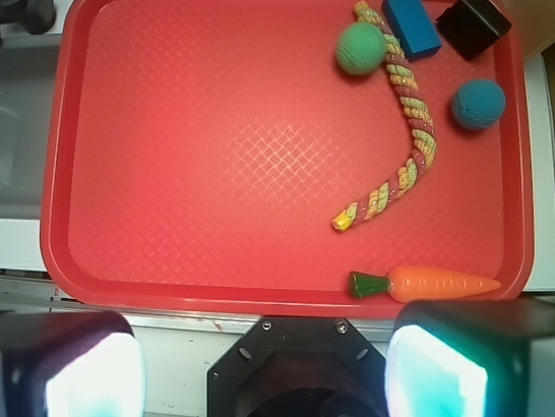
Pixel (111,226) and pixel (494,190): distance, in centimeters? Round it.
That's roughly 33 cm.
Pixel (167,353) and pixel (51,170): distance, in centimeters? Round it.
That's roughly 18 cm.
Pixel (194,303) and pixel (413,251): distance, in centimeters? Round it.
That's roughly 19 cm.
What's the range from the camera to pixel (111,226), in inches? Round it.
Its depth is about 11 in.
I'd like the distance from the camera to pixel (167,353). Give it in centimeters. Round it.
I'd say 27 cm.
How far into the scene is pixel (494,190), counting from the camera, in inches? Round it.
Estimated at 12 in.
